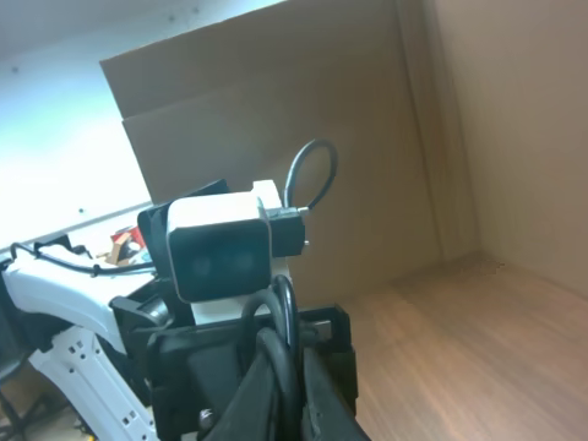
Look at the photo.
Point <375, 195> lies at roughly 100.2cm from the camera.
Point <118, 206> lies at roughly 237.5cm from the camera.
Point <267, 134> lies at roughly 94.3cm from the camera.
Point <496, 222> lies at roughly 96.7cm from the camera.
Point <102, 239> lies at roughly 236.7cm from the camera.
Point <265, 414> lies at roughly 6.2cm from the camera.
